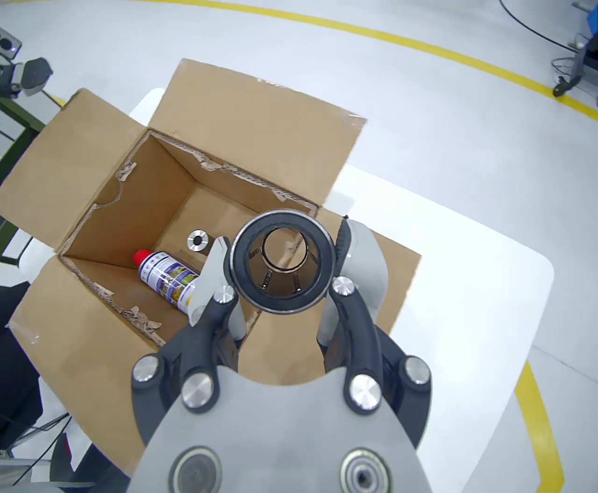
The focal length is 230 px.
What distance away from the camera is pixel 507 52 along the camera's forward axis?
4.000ft

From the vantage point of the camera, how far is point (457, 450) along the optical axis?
294mm

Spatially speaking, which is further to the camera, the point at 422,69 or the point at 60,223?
the point at 422,69

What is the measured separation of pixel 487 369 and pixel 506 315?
9.2 cm

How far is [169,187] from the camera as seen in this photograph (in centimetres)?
42.3

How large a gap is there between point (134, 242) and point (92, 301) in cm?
16.4

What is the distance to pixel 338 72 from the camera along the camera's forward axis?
4.350 ft

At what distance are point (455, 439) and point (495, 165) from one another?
1.259 m

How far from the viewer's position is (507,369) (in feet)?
1.026

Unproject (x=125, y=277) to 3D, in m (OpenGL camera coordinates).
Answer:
(-0.278, -0.068, -0.368)

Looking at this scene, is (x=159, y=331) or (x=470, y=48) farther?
(x=470, y=48)

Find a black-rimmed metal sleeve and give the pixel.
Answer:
[282,267]

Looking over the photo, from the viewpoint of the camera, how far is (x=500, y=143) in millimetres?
1062

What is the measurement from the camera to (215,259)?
0.109 meters

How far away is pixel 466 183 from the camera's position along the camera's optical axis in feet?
3.378

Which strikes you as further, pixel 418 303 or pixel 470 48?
pixel 470 48

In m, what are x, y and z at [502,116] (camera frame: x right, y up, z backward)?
(1.145, 0.649, -1.097)

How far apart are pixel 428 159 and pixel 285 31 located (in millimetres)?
1365
